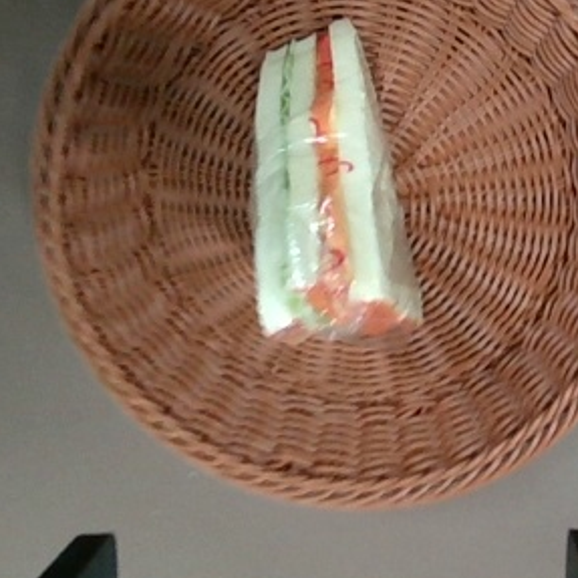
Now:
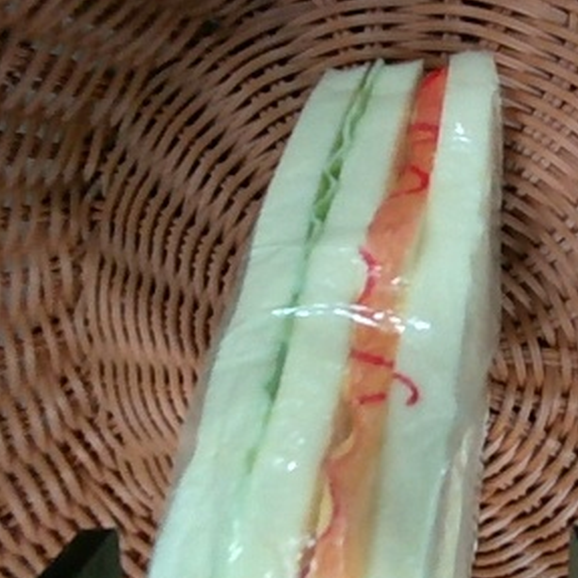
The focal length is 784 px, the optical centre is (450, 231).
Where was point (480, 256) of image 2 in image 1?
[367, 108]
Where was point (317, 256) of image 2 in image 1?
[289, 128]
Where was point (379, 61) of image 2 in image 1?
[292, 38]
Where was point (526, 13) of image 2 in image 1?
out of view
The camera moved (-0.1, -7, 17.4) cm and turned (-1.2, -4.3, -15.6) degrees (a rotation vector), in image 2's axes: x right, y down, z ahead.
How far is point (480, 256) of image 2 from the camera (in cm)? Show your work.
Same point in image 1: (367, 108)
Lens distortion: small
Without the rotation = (367, 108) rotated by (1.2, 4.3, 15.6) degrees = (464, 82)
Disparity in y = 82 − 256 = -174 px
Pixels from centre = 82 − 231 = -149 px
Depth = (focal length × move down − pixels from centre × move ahead) / disparity = (784 × (-7) − (-149) × 17.4) / (-174) = (-5488 − (-2592.6)) / (-174) = -2895.4 / (-174) = 16.6 cm
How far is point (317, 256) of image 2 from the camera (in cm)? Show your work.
Same point in image 1: (289, 128)
Lens distortion: small
Without the rotation = (289, 128) rotated by (1.2, 4.3, 15.6) degrees = (384, 81)
Disparity in y = 81 − 256 = -175 px
Pixels from centre = 81 − 231 = -150 px
Depth = (focal length × move down − pixels from centre × move ahead) / disparity = (784 × (-7) − (-150) × 17.4) / (-175) = (-5488 − (-2610)) / (-175) = -2878 / (-175) = 16.4 cm
